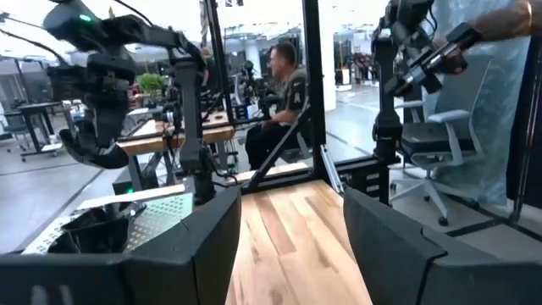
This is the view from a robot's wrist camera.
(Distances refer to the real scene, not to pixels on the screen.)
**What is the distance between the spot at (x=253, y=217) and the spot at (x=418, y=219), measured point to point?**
1.65 m

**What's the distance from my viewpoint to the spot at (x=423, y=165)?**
1.91 m

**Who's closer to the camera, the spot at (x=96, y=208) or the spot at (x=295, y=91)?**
The spot at (x=96, y=208)

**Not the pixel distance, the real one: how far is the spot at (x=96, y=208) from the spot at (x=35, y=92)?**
5.32 m

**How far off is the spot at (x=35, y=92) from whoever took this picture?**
4.29 m

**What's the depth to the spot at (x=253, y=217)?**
0.69 m

